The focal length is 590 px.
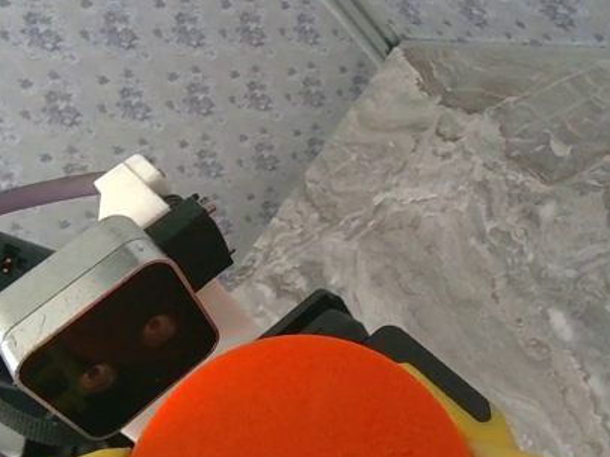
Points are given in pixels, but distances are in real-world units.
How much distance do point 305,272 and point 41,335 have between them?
58.7cm

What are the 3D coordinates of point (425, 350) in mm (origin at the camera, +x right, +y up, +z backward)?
(32, -33, -158)

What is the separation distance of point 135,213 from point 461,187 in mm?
501

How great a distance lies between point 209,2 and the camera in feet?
2.473

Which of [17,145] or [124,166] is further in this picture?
[17,145]

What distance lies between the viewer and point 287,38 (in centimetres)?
82.1

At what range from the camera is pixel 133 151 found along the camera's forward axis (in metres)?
0.756

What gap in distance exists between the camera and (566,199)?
52.1 cm

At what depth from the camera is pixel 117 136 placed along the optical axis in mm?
740

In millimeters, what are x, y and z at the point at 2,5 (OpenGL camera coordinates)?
(-330, 243, -639)

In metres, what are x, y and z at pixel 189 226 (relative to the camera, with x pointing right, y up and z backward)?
(-0.029, 0.000, -0.150)

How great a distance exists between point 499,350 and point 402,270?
5.74 inches

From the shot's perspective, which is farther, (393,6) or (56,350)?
(393,6)

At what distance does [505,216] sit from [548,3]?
8.98 inches

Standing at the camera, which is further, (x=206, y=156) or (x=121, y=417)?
(x=206, y=156)

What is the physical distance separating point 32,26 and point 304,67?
35.6 centimetres

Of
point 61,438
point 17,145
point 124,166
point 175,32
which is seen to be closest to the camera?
point 124,166

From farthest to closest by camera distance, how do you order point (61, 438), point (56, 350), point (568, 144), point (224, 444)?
1. point (568, 144)
2. point (61, 438)
3. point (56, 350)
4. point (224, 444)

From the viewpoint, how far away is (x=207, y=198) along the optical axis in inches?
32.48

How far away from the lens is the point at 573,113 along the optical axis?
0.568 metres

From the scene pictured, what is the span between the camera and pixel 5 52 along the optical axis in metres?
0.652

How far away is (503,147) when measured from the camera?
0.603m

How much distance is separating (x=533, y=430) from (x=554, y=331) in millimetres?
80
